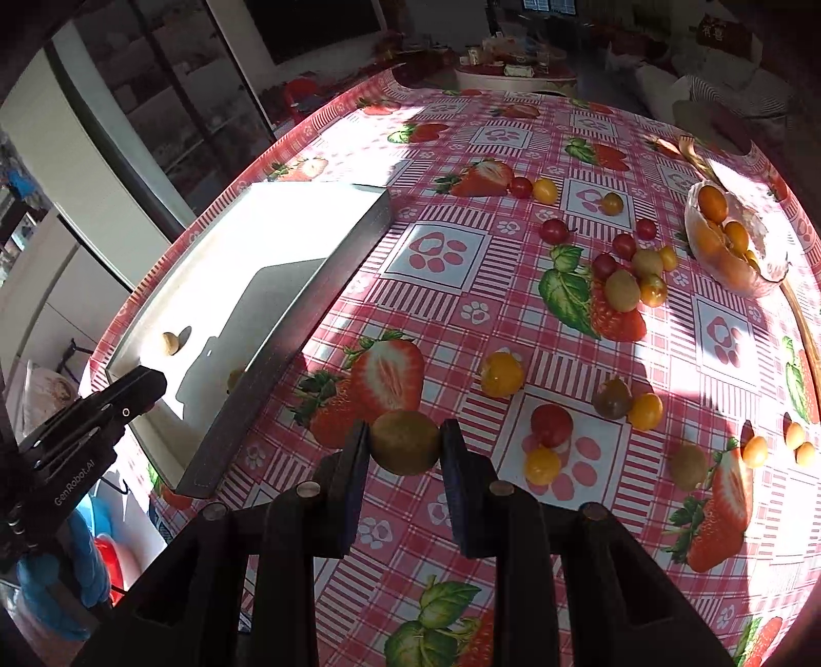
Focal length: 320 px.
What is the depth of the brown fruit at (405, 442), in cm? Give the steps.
Physical size ≈ 2.4 cm
Endpoints: (405, 410), (405, 475)
Size in pixels = 475 - 410 = 65 px
Depth = focal length * physical size / size in pixels = 320 * 2.4 / 65 = 11.8 cm
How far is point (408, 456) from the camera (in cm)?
10.8
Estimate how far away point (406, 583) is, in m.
0.131
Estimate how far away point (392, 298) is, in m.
0.223
